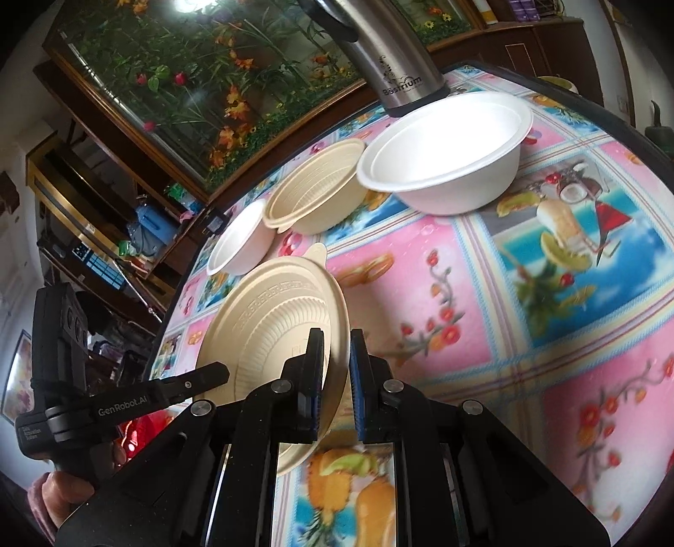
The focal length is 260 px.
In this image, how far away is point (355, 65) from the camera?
315 millimetres

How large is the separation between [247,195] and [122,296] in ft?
12.235

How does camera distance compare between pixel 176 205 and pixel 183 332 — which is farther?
pixel 176 205

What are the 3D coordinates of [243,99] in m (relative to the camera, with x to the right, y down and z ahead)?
(-0.446, -0.870, 1.014)

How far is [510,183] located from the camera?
14.5 centimetres

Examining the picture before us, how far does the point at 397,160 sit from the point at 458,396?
19.9cm

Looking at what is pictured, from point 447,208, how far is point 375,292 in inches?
3.14

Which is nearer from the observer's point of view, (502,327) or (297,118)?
(502,327)

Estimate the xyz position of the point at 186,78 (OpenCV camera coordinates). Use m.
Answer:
(-0.755, -1.010, 0.879)

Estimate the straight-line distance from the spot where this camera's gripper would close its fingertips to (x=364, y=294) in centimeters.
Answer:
7.1

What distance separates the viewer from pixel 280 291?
19.5 cm

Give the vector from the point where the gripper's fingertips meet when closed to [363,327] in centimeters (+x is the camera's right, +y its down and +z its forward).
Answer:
(1.9, 0.0, 4.7)

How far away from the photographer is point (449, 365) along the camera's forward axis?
12.4 centimetres

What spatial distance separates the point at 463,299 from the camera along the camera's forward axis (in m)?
0.141

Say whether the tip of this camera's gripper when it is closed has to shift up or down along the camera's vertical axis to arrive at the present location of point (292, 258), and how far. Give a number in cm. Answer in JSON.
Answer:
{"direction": "up", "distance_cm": 4.7}

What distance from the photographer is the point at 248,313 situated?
8.01 inches

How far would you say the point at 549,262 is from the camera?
113 mm

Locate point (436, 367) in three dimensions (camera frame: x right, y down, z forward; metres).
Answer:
(0.056, 0.051, 0.128)

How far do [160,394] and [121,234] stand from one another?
7.713 feet

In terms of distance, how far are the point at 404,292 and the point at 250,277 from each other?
116mm

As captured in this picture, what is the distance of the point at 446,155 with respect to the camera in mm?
211

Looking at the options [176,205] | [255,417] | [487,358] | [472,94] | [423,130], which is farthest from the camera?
[176,205]

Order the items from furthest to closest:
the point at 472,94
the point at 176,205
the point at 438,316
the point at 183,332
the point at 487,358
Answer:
the point at 176,205, the point at 183,332, the point at 472,94, the point at 438,316, the point at 487,358

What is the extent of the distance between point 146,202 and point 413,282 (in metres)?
1.950

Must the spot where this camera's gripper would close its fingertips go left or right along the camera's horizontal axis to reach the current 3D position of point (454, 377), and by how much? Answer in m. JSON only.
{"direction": "right", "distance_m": 0.062}

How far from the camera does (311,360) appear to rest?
0.094m

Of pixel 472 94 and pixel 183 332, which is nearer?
pixel 472 94
